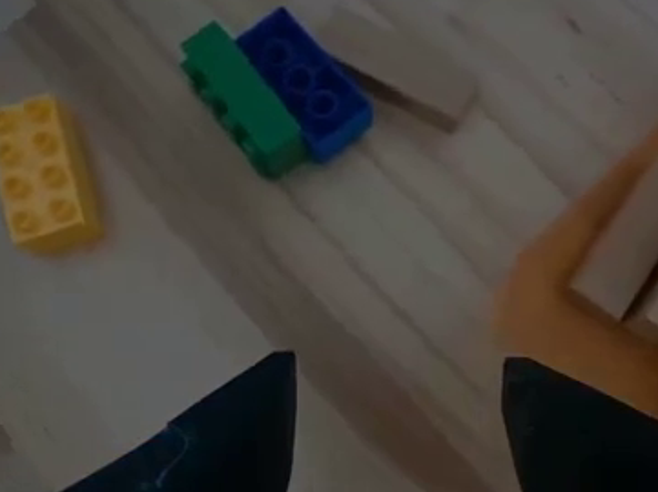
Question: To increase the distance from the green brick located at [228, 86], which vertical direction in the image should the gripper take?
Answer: down

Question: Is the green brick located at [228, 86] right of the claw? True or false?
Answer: false

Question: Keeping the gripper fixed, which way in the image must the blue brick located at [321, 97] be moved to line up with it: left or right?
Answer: right

